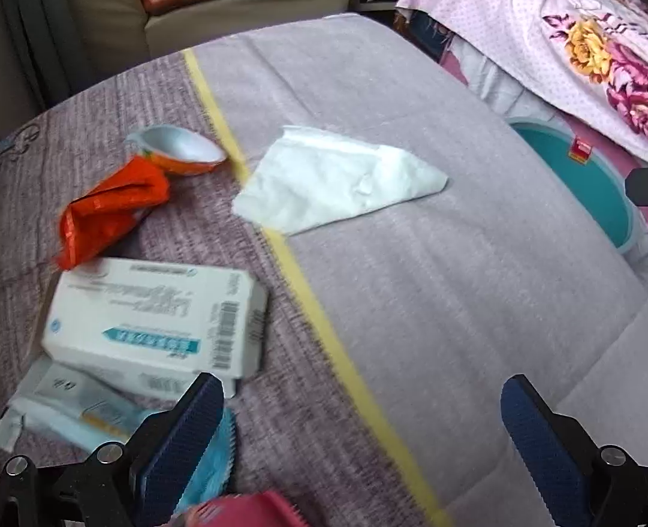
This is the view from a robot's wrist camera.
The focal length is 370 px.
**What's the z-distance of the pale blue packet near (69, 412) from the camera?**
5.3 inches

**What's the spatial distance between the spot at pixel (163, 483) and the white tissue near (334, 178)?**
8.5 inches

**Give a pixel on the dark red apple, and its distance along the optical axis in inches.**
I can't see the dark red apple here.

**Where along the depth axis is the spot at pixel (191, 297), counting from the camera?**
7.5 inches

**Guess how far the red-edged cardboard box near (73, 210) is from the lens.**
I don't see any red-edged cardboard box in this image.

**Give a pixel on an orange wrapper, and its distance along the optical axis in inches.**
(109, 210), 7.9 inches

